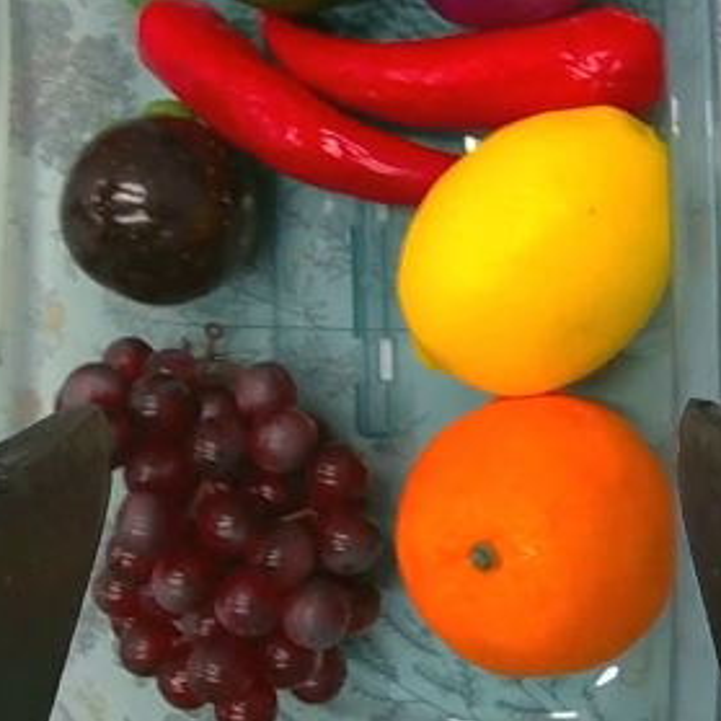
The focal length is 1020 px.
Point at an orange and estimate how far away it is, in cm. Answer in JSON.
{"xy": [536, 520], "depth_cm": 24.4}
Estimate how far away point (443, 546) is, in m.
0.256
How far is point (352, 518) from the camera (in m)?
0.309
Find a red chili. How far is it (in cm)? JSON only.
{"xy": [197, 52], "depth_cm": 33.0}
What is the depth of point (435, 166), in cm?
30.1
